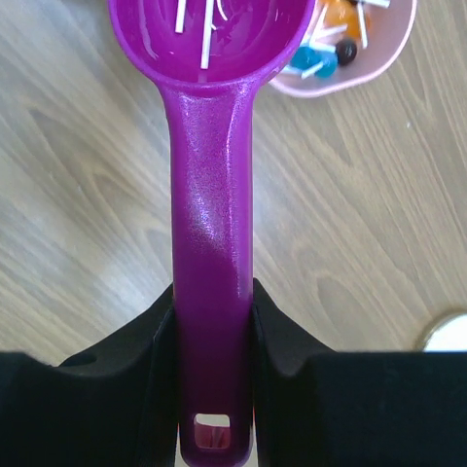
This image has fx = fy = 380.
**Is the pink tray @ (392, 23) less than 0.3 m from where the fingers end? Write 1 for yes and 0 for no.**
1

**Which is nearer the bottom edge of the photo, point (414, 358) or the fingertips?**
point (414, 358)

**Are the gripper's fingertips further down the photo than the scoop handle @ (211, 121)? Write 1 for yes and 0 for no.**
1

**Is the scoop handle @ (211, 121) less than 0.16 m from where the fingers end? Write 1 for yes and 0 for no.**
1

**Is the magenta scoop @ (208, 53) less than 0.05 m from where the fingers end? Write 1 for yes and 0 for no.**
0

